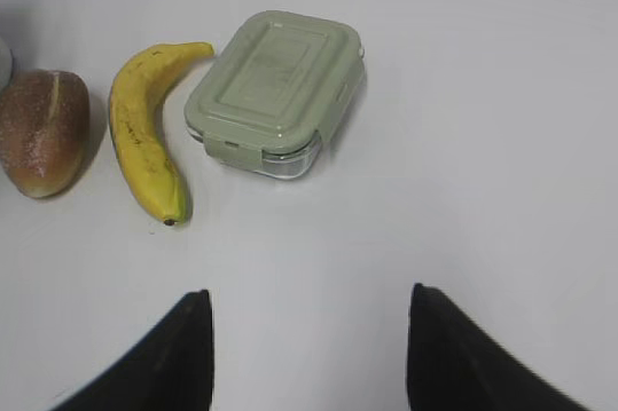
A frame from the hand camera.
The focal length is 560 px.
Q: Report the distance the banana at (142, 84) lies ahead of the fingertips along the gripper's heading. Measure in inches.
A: About 14 in along the axis.
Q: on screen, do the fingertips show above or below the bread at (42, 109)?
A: In the frame, the fingertips are below the bread at (42, 109).
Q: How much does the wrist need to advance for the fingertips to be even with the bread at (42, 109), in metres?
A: That'd be 0.31 m.
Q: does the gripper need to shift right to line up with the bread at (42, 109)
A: no
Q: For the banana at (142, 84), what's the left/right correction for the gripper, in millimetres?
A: Roughly 127 mm to the left.
